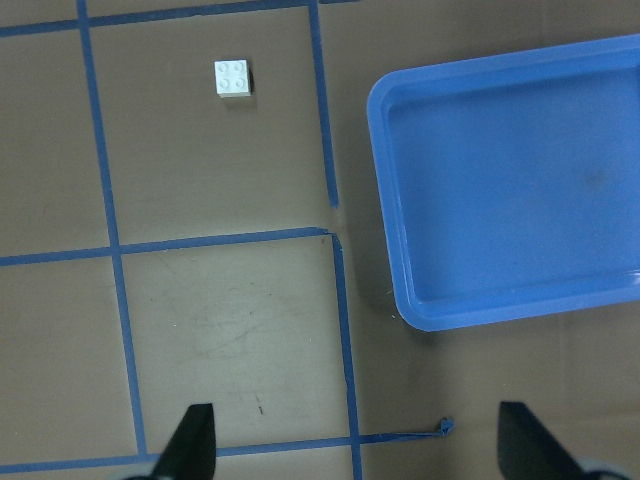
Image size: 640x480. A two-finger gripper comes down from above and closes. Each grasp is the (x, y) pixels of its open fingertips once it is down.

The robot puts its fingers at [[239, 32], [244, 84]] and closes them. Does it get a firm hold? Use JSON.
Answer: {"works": false, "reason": "finger_hits_object"}

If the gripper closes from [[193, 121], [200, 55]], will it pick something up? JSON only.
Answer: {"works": false, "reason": "misses"}

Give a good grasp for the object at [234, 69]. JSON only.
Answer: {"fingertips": [[207, 81], [260, 78]]}

